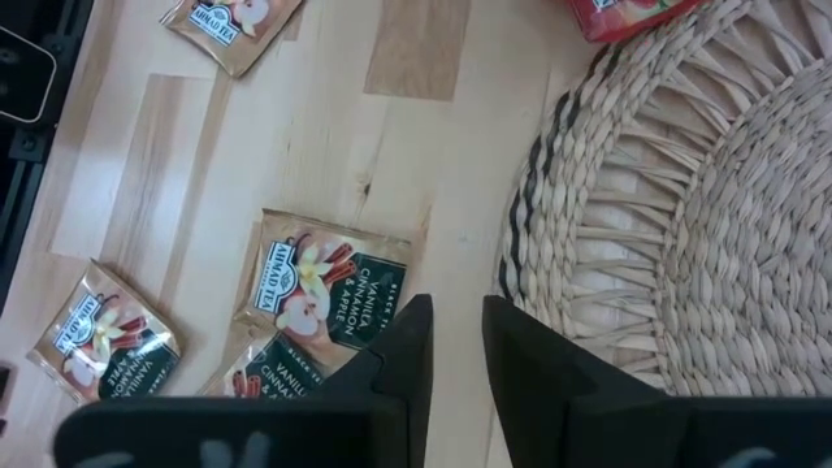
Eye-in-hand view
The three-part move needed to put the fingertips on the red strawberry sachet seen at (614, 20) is 7.6 centimetres to the right, 8.1 centimetres up and 11.0 centimetres forward.
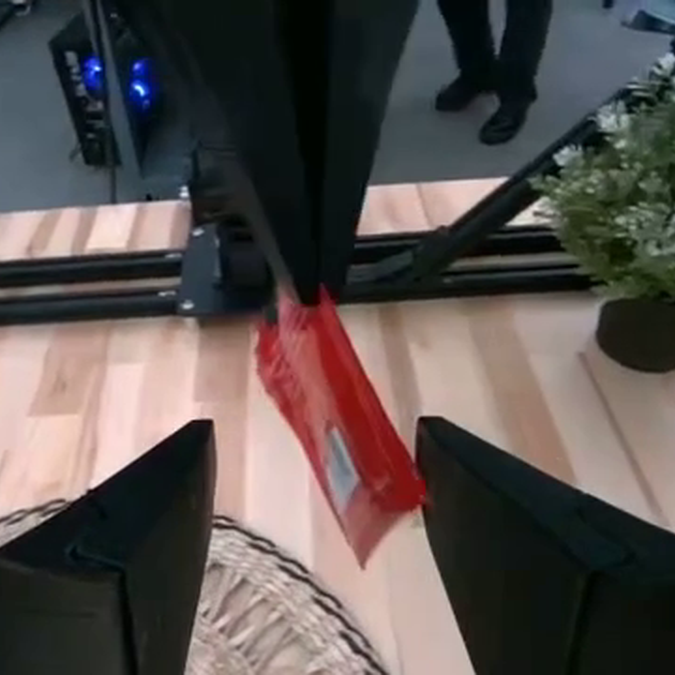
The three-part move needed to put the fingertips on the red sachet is 0.0 centimetres to the left, 0.5 centimetres up and 2.9 centimetres forward.
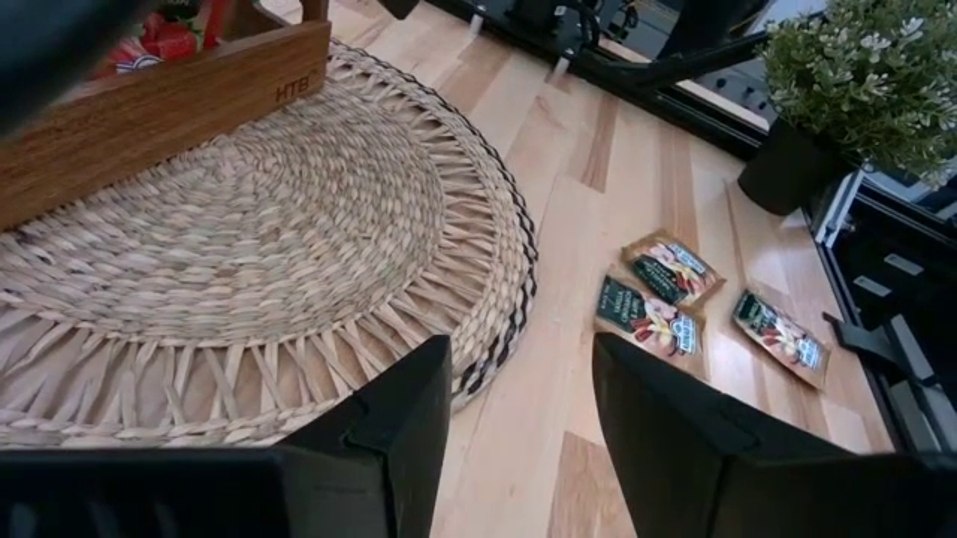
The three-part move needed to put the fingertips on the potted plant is 28.0 centimetres to the right, 8.4 centimetres up and 30.5 centimetres forward.
